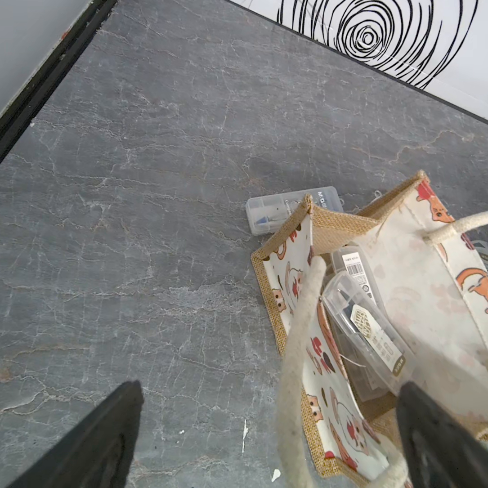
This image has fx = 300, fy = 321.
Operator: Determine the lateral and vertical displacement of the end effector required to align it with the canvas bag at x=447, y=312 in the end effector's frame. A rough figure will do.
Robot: 169 mm to the right, 113 mm down
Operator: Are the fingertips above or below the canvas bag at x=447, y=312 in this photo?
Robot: below
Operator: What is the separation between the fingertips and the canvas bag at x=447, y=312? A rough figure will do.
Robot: 256 mm
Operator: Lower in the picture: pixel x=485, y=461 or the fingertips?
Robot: pixel x=485, y=461
